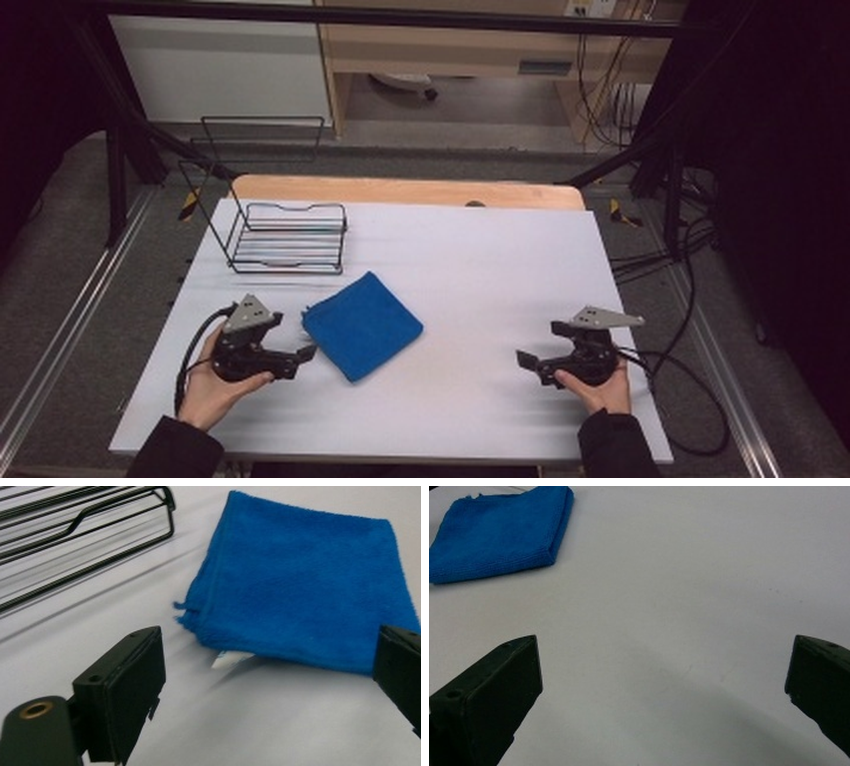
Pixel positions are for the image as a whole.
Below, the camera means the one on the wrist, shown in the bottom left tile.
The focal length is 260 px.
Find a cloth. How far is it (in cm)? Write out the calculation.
Position in the image: (305, 592)
Edge pixels: (201, 565), (413, 606)
Size in pixels = sqrt((413 - 201)**2 + (606 - 565)**2) = 216 px
Real size ~ 15.3 cm
Distance from the camera = focal length * real size / size in pixels = 260 * 15.3 / 216 = 18.4 cm
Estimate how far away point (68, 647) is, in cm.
16.6
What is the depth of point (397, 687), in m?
0.086
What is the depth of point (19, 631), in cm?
17.1
